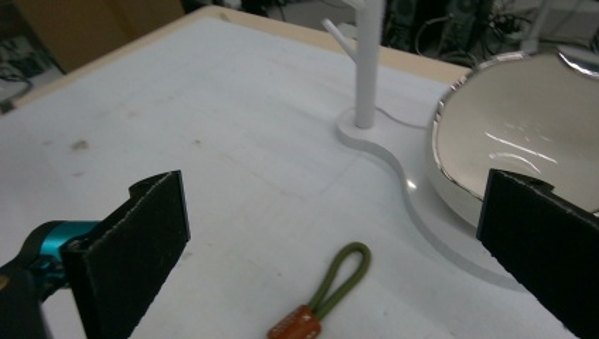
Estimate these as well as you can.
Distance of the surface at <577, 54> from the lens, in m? 0.197
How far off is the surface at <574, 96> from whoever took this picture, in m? 0.199
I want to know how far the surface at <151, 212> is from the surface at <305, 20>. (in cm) 227.9
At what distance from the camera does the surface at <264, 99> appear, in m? 0.401
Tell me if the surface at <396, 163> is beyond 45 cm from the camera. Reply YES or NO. NO
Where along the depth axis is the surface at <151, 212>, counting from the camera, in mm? 70
